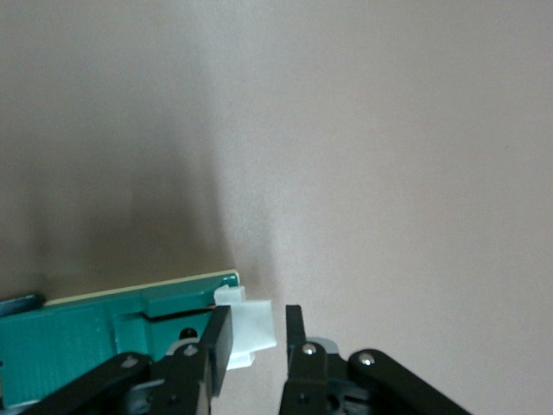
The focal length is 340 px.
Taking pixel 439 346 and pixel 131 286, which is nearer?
pixel 131 286

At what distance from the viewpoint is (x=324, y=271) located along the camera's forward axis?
8.81 inches

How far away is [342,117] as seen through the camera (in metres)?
0.228

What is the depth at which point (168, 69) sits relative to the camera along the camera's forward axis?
0.669 ft

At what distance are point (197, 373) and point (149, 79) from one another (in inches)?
6.73

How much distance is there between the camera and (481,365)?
9.83 inches

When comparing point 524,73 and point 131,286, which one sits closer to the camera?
point 131,286

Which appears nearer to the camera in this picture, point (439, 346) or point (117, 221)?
point (117, 221)

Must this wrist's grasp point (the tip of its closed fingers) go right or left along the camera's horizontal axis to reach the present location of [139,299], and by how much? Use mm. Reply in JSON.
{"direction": "left", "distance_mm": 61}

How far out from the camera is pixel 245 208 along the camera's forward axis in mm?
213

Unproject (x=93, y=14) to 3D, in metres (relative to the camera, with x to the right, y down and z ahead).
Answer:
(-0.109, -0.115, 0.195)

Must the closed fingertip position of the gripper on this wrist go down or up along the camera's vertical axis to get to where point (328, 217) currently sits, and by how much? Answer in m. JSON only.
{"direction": "up", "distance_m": 0.054}

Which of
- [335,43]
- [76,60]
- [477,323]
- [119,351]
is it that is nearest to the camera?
[119,351]

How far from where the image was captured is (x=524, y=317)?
0.259m

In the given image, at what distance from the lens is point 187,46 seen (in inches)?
8.13

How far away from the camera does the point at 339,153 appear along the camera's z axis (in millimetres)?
227

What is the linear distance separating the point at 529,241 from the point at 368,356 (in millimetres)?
226

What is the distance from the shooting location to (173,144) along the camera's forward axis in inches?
8.03

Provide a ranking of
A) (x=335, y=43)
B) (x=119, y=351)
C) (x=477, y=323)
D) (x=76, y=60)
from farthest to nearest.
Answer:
(x=477, y=323) > (x=335, y=43) > (x=76, y=60) > (x=119, y=351)

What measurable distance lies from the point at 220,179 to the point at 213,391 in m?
0.122

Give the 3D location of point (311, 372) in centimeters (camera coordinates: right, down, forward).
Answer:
(1.0, 5.1, 10.4)

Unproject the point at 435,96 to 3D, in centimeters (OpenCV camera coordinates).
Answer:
(11.6, -8.3, 24.4)

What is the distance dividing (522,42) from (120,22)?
11.61 inches

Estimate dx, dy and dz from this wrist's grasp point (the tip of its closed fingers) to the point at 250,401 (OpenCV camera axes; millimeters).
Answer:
(-8, 64, 49)

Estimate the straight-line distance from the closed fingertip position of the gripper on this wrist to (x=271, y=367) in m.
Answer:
0.068

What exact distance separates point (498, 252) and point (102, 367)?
27.0 centimetres

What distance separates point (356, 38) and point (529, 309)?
0.246 metres
